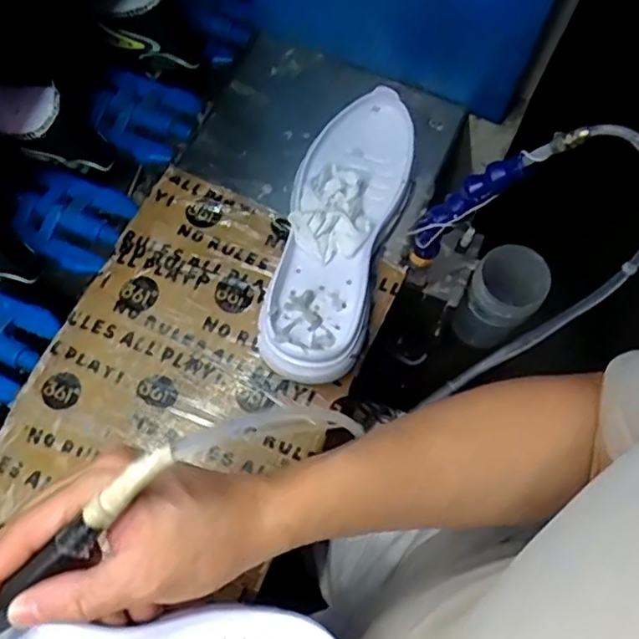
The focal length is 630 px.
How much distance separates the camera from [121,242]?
1.904ft

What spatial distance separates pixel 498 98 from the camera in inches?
24.38

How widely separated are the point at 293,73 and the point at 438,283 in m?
0.266

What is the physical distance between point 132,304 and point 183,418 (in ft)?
0.372

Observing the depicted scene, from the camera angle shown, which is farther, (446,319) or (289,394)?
(446,319)

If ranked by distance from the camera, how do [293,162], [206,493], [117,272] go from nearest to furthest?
[206,493], [117,272], [293,162]

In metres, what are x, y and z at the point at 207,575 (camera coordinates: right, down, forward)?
(-0.053, 0.122, 0.298)

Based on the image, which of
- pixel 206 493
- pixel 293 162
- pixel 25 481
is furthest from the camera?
pixel 293 162

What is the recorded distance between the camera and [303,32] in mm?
678

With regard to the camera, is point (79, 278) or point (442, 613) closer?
point (442, 613)

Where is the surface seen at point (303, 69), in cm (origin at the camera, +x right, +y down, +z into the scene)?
(-1.7, -26.3, 65.9)

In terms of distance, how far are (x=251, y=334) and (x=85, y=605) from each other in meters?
0.290

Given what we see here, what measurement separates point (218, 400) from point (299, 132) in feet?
0.928

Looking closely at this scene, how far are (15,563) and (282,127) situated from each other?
0.478 metres

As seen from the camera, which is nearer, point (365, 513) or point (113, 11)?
point (365, 513)

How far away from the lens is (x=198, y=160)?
24.00 inches

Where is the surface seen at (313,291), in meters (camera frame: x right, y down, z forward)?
(-0.005, -0.024, 0.533)

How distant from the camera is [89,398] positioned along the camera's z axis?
51.9 centimetres

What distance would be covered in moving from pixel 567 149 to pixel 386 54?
0.267m

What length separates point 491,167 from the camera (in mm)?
477

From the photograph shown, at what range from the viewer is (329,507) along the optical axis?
1.076 feet

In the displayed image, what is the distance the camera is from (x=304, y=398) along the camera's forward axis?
523mm

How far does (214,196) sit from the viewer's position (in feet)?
1.917
